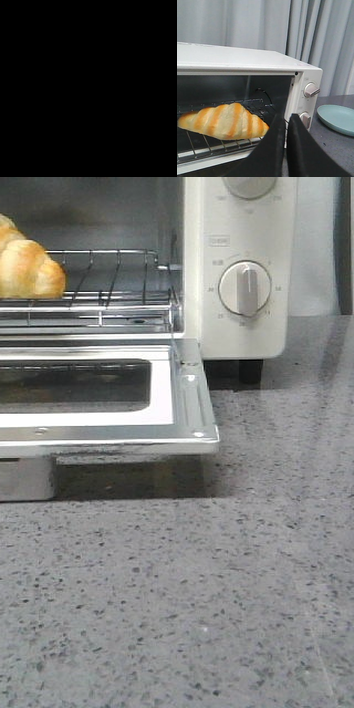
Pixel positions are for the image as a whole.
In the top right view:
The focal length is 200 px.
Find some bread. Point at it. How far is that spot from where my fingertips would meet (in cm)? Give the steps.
Where the fingertips would meet: pixel (287, 128), depth ≈ 11.6 cm
Bread: pixel (223, 121), depth ≈ 33.8 cm
Forward = object depth - fingertip depth = 33.8 - 11.6 = 22.2 cm
Right of the fingertips ≈ -10.7 cm
Down from the fingertips ≈ 5.1 cm
Total distance = sqrt(forward^2 + right^2 + down^2) = sqrt(22.2^2 + (-10.7)^2 + 5.1^2) = 25.2 cm
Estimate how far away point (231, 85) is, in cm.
54.4
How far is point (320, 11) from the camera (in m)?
0.772
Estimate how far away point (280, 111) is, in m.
0.496
